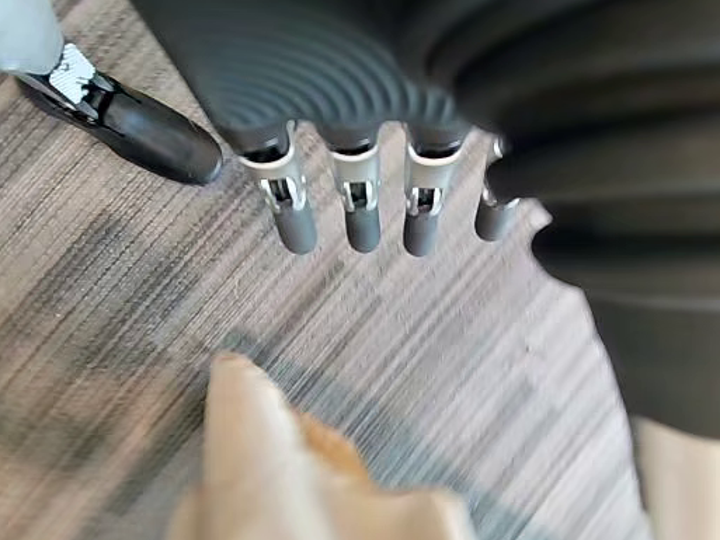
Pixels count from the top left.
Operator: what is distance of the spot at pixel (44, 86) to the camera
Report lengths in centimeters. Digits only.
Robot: 46.1
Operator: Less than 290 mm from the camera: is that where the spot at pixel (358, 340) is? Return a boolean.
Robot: false
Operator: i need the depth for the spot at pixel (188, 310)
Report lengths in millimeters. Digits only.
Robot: 569
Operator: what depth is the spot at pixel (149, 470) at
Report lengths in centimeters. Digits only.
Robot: 57.6
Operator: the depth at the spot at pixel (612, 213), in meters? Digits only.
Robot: 0.060
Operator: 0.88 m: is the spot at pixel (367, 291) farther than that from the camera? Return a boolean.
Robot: false
